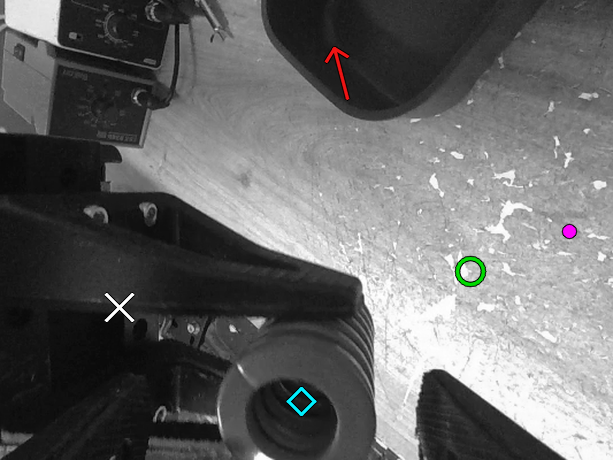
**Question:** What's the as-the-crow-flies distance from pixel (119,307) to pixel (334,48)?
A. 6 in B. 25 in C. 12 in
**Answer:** C

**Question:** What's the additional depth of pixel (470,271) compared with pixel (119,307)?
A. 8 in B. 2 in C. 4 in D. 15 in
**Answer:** A

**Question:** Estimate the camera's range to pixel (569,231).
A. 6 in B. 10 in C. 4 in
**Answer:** B

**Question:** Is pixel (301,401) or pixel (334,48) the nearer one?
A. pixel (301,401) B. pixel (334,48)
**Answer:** A

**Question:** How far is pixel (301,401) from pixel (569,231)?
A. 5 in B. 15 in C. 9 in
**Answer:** C

